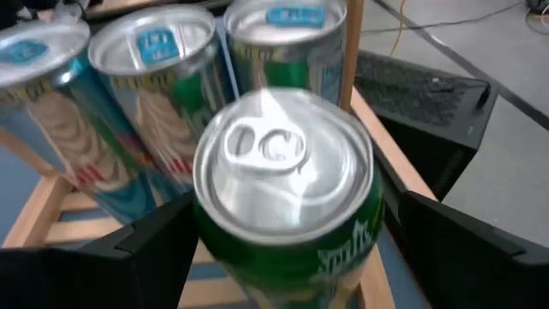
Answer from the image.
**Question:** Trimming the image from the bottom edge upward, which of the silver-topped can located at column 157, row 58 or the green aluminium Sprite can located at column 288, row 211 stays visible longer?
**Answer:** the silver-topped can

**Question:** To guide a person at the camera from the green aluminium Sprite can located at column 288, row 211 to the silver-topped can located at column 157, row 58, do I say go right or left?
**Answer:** left

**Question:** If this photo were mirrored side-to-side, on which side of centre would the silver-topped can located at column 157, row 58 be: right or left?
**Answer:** right

